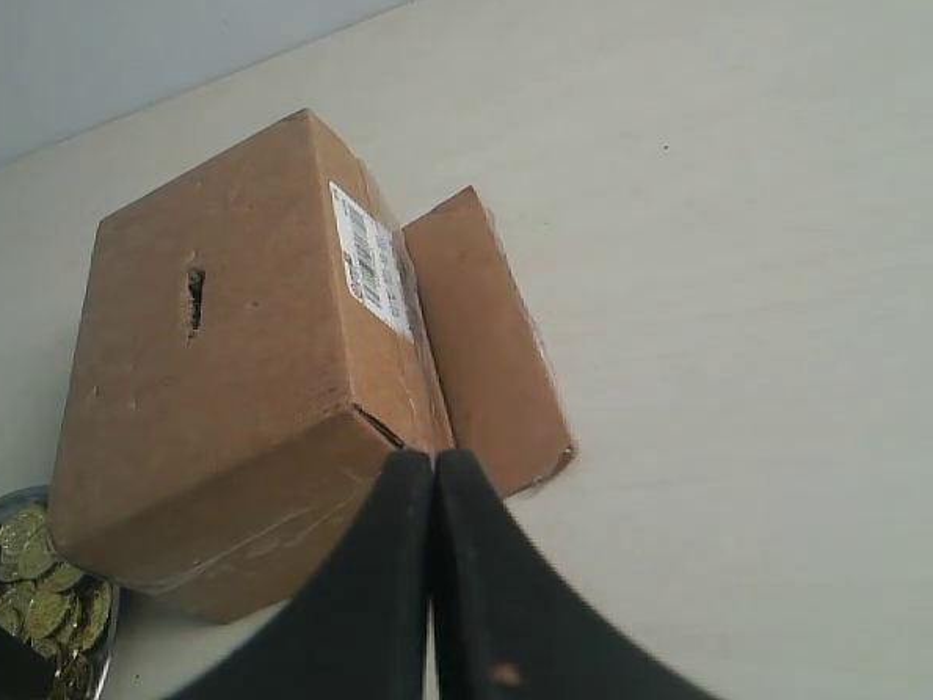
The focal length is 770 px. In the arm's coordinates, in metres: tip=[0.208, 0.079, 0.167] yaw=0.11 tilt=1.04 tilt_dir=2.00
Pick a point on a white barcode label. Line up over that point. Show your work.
White barcode label: at (366, 248)
Going straight down, the gripper lands at: (683, 681)
Error right in the picture ≈ -0.095 m
Error up in the picture ≈ 0.169 m
Picture right, in the arm's axes = (cos(yaw), sin(yaw)) = (cos(0.11), sin(0.11)) = (0.994, 0.110)
Picture up, in the arm's axes = (-sin(yaw), cos(yaw)) = (-0.110, 0.994)
Move = error right * picture right + error up * picture up = -0.095 * (0.994, 0.110) + 0.169 * (-0.110, 0.994) = (-0.113, 0.158) m
New position = tip + move = (0.208, 0.079) + (-0.113, 0.158) = (0.095, 0.237) m
Length of the move = sqrt((-0.113)^2 + 0.158^2) = 0.194 m
Lined up before moving (within 0.02 m)? 0.194 >= 0.02, so no
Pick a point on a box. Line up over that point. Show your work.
Box: at (259, 353)
Going straight down, the gripper lands at: (683, 681)
Error right in the picture ≈ -0.120 m
Error up in the picture ≈ 0.106 m
Picture right, in the arm's axes = (cos(yaw), sin(yaw)) = (cos(0.11), sin(0.11)) = (0.994, 0.110)
Picture up, in the arm's axes = (-sin(yaw), cos(yaw)) = (-0.110, 0.994)
Move = error right * picture right + error up * picture up = -0.120 * (0.994, 0.110) + 0.106 * (-0.110, 0.994) = (-0.131, 0.092) m
New position = tip + move = (0.208, 0.079) + (-0.131, 0.092) = (0.077, 0.171) m
Length of the move = sqrt((-0.131)^2 + 0.092^2) = 0.160 m
Lined up before moving (within 0.02 m)? 0.160 >= 0.02, so no
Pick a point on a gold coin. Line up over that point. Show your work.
Gold coin: at (49, 606)
Going straight down, the gripper lands at: (683, 681)
Error right in the picture ≈ -0.308 m
Error up in the picture ≈ 0.051 m
Picture right, in the arm's axes = (cos(yaw), sin(yaw)) = (cos(0.11), sin(0.11)) = (0.994, 0.110)
Picture up, in the arm's axes = (-sin(yaw), cos(yaw)) = (-0.110, 0.994)
Move = error right * picture right + error up * picture up = -0.308 * (0.994, 0.110) + 0.051 * (-0.110, 0.994) = (-0.312, 0.017) m
New position = tip + move = (0.208, 0.079) + (-0.312, 0.017) = (-0.104, 0.096) m
Length of the move = sqrt((-0.312)^2 + 0.017^2) = 0.312 m
Lined up before moving (within 0.02 m)? 0.312 >= 0.02, so no
